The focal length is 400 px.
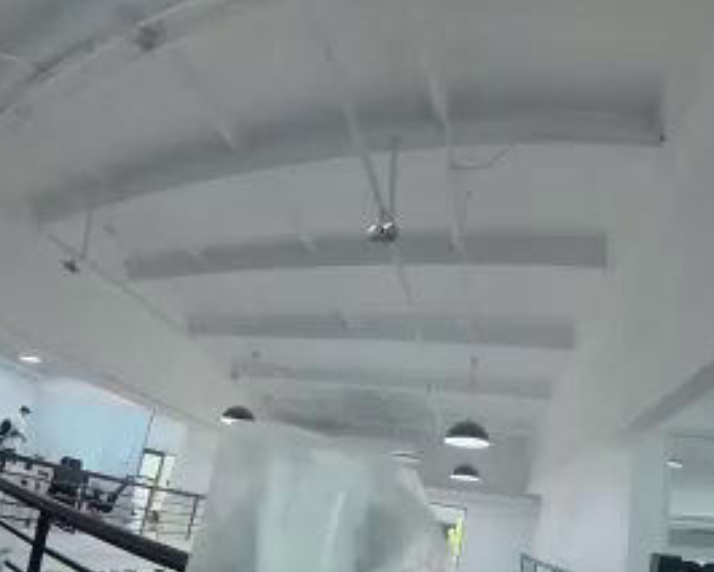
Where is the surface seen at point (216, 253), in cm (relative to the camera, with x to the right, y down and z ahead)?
(-155.0, -38.8, 438.3)

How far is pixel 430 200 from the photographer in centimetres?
329.1

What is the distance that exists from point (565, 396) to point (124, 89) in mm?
5441

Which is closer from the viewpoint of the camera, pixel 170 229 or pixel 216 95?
pixel 216 95

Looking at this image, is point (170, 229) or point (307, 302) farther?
point (307, 302)

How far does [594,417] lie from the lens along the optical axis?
11.060 feet

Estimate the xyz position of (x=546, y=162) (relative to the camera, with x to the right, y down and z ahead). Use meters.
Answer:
(1.299, -0.877, 2.732)

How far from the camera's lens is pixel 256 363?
615.5 centimetres

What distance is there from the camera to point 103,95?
2514 mm

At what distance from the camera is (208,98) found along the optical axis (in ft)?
8.351

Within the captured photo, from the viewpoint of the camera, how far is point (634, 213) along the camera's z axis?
9.241ft

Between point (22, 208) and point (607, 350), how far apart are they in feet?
19.712

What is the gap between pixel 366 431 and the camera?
23.298 feet

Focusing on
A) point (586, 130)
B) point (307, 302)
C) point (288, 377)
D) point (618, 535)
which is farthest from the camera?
point (288, 377)

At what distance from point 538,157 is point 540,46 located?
31.85 inches

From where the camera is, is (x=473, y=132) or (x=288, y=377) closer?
(x=473, y=132)

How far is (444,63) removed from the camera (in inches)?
88.69

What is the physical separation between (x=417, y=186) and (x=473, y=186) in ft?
1.387

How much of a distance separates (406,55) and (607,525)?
3977mm

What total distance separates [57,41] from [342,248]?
2.849m

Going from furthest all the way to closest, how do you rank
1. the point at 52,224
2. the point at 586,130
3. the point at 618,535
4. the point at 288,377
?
the point at 288,377 → the point at 52,224 → the point at 618,535 → the point at 586,130

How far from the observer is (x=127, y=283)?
4749mm

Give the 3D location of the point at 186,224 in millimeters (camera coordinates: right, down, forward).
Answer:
(-1701, -665, 3936)
